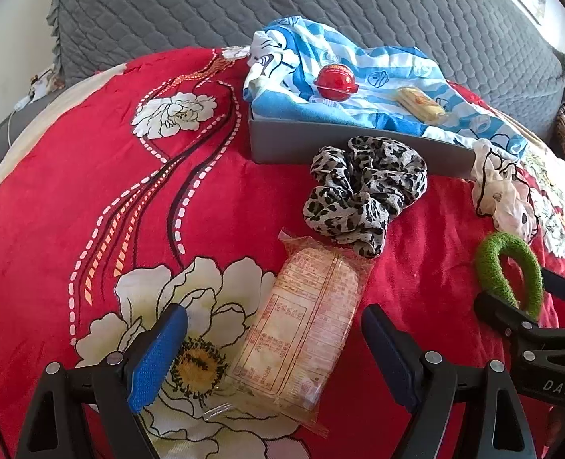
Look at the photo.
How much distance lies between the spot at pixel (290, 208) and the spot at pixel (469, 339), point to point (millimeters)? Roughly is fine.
About 144 millimeters.
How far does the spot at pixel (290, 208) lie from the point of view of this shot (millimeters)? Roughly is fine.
About 161 millimeters from the camera.
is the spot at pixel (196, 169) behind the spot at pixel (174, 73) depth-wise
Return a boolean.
false
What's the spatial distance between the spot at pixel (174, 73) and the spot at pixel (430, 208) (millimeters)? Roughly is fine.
roughly 358 millimeters
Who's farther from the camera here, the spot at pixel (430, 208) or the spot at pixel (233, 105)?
The spot at pixel (233, 105) is farther.
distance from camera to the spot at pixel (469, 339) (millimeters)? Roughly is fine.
Estimated at 104 millimeters.
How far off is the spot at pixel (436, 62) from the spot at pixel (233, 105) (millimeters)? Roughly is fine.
Around 670 millimeters, point to point.
